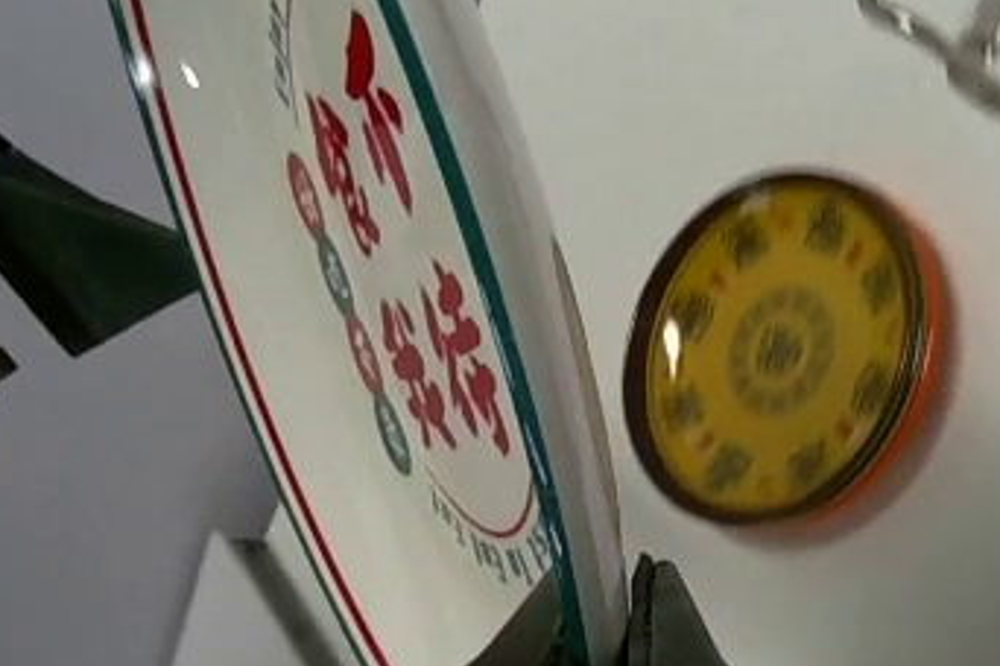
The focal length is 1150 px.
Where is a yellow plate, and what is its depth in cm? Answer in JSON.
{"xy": [779, 349], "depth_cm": 48.3}
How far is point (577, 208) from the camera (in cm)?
63.4
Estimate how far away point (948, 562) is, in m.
0.419
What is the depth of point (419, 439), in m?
0.215
